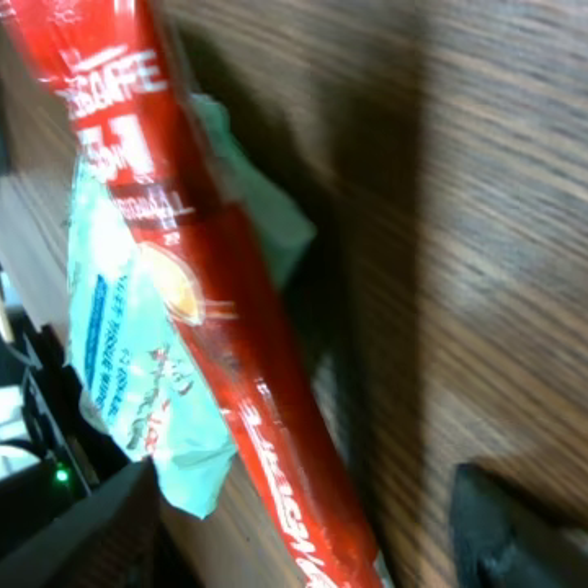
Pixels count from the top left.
Q: Once the picture is rotated 180 degrees, which would have the smaller top-origin y pixel value, the pale green packet near (149, 402) or the red nescafe stick near (90, 38)? Answer in JSON.
A: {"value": "the pale green packet"}
Q: Would `dist(the red nescafe stick near (90, 38)) < dist(the pale green packet near (149, 402))` evaluate to true, with dist measured from the camera? Answer in JSON.
A: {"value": "yes"}
Q: If a scanner read this picture from top to bottom, which of the pale green packet near (149, 402) or the red nescafe stick near (90, 38) would get scanned first? Answer in JSON.
A: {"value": "the red nescafe stick"}
